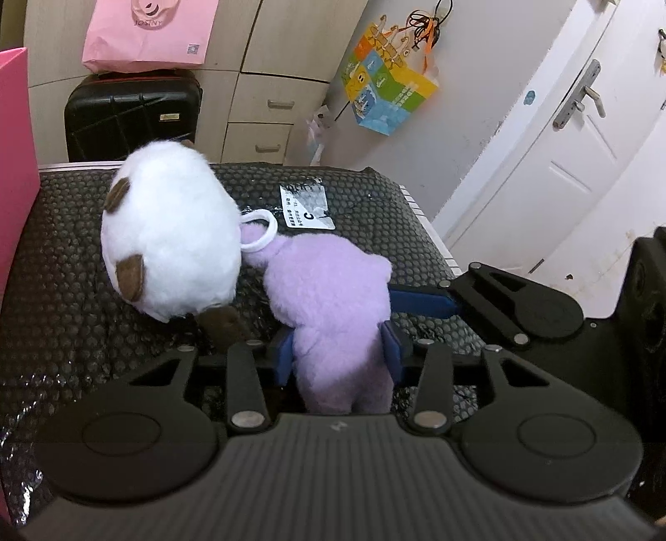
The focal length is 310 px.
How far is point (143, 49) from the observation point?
1.583ft

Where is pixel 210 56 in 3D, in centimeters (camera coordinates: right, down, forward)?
(-36.5, -57.9, 71.1)

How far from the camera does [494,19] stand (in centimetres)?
46.9

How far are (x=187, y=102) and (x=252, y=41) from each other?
326mm

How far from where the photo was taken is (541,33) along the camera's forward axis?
0.390 metres

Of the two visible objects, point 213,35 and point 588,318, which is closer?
point 588,318

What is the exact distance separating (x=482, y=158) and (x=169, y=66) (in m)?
0.752

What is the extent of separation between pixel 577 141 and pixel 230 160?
1.154m

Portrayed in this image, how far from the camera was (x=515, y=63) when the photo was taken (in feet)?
1.516

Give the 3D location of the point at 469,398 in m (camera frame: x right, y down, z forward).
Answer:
(0.090, 0.096, 0.182)

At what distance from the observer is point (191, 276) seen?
12.2cm

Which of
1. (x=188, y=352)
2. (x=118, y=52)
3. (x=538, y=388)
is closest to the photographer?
(x=538, y=388)

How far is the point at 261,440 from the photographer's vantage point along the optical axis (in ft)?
0.167

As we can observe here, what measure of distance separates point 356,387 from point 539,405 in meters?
0.085

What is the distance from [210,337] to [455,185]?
2.101 ft

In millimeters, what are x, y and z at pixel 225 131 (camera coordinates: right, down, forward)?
(-382, -427, 958)

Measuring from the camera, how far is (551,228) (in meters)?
1.011

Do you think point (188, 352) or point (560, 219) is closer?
point (188, 352)

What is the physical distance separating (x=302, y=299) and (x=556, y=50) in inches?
26.31

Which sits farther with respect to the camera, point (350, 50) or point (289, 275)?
point (350, 50)

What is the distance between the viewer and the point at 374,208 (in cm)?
28.0

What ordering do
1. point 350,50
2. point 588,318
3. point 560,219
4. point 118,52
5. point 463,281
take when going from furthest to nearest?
point 560,219
point 350,50
point 118,52
point 463,281
point 588,318

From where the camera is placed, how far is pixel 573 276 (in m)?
1.168
